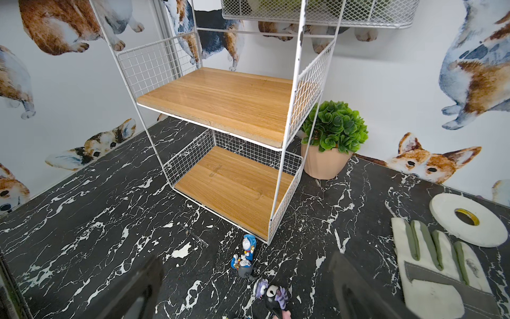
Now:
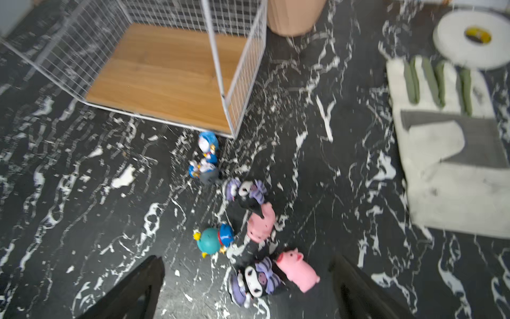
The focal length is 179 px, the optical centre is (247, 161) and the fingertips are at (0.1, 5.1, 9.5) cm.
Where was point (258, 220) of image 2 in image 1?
out of view
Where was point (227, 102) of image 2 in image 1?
[272, 218]
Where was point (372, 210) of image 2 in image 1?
out of view
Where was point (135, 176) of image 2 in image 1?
[189, 252]
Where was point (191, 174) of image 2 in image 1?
[233, 265]
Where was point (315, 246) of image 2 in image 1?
out of view
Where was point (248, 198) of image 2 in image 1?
[273, 301]
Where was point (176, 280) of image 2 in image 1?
out of view
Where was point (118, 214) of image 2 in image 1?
[169, 281]
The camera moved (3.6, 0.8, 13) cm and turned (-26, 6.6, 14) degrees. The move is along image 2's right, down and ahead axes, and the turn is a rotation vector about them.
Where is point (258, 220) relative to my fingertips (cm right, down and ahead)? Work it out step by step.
Match in image 1: out of view, so can't triangulate
Depth by eye ≈ 22.5 cm
Right of the camera ≈ 1.4 cm
Down from the camera ≈ 6.9 cm
From the fingertips = (right, down, depth) - fingertips = (1.4, 6.9, 22.5) - (0.1, 5.1, 9.5) = (1.3, 1.8, 13.0) cm
Is that point where the fingertips would close? no
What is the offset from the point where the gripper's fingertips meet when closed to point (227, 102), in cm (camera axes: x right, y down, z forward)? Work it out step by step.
Match in image 1: (272, 218)
Lens distortion: small, but non-square pixels can throw off triangulation
Depth by eye ≈ 21.7 cm
Right of the camera ≈ -2.5 cm
Down from the camera ≈ -6.7 cm
From the fingertips = (right, down, depth) - fingertips = (-2.5, -6.7, 21.7) - (0.1, 5.1, 9.5) = (-2.6, -11.8, 12.2) cm
Is that point where the fingertips would close? no
